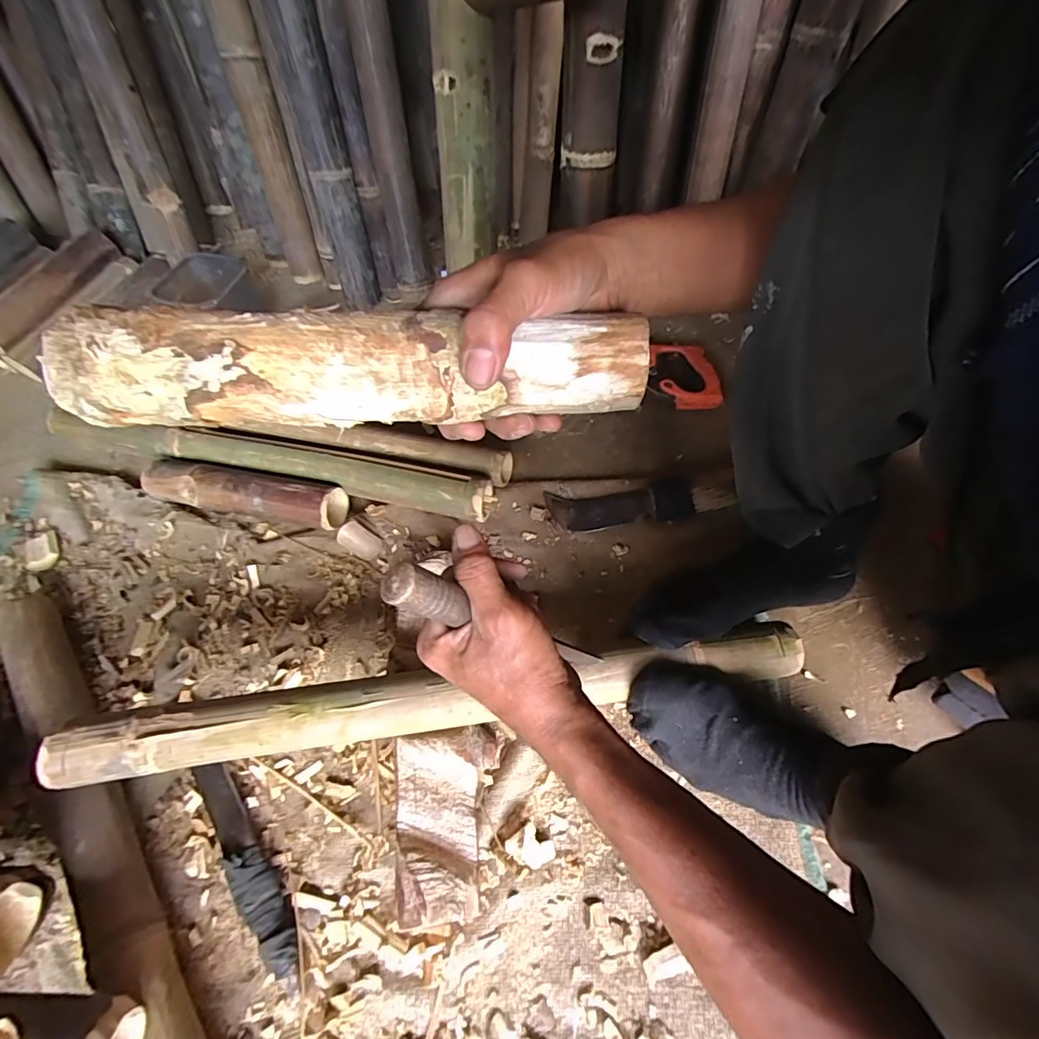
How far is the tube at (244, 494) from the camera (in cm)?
63.0
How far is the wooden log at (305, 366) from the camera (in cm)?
26.4
